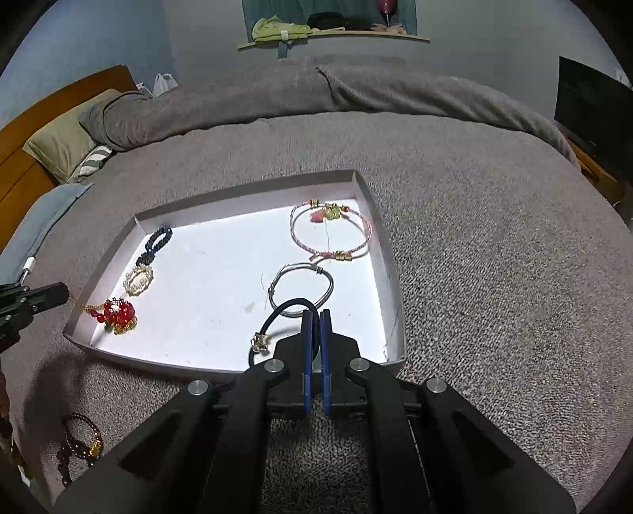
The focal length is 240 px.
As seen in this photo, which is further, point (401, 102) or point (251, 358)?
point (401, 102)

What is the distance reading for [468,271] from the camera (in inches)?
6.64

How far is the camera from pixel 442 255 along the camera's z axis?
185 mm

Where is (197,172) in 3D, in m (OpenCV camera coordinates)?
(-0.210, -0.158, 0.384)

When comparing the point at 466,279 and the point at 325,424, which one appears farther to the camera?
the point at 466,279

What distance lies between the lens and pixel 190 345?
6.27 inches

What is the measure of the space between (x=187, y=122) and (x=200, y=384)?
31.23 inches

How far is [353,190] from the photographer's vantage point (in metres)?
0.239

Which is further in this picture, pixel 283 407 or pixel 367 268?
pixel 367 268

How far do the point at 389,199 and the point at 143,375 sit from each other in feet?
0.941

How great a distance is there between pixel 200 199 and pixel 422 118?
1.665 feet

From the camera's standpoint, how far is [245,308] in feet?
0.582

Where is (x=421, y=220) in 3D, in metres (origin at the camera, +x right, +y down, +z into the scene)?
(0.106, -0.039, 0.220)

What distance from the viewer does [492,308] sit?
14.2 centimetres

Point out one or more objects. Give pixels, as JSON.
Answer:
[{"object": "pink cord bracelet", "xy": [330, 231]}, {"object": "dark bead bracelet", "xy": [154, 247]}, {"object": "black cord bracelet", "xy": [273, 324]}, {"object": "brown bead bracelet", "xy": [81, 441]}, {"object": "silver bangle", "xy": [301, 289]}, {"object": "pearl ring brooch", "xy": [139, 279]}]

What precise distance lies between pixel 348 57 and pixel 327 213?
41.81 inches

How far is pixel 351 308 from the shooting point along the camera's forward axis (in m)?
0.165

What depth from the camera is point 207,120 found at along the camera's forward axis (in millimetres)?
584
